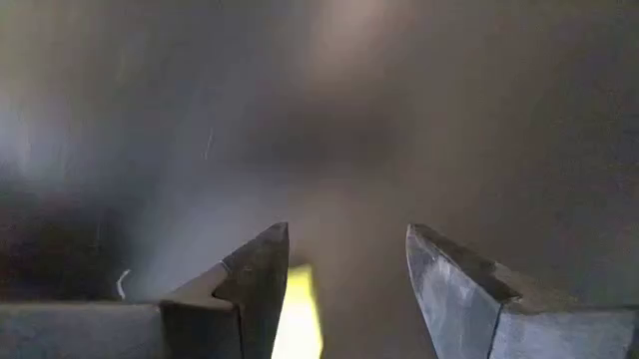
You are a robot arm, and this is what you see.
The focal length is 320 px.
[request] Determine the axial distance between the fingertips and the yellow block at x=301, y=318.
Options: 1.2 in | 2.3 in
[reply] 2.3 in
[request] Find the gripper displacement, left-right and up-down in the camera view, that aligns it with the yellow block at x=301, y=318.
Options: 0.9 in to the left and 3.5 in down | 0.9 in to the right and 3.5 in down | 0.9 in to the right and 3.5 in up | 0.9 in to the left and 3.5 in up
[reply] 0.9 in to the left and 3.5 in down
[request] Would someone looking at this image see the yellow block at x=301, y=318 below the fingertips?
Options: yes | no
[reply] yes
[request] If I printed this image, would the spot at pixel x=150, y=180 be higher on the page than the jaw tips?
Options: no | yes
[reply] yes
